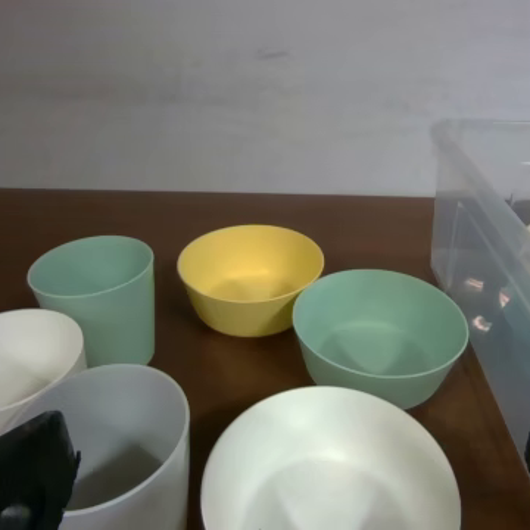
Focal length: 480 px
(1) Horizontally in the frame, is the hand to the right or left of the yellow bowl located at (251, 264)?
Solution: right
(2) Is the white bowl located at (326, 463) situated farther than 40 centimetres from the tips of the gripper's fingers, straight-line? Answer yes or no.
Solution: no
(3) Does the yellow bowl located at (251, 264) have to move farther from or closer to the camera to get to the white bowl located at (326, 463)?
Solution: closer
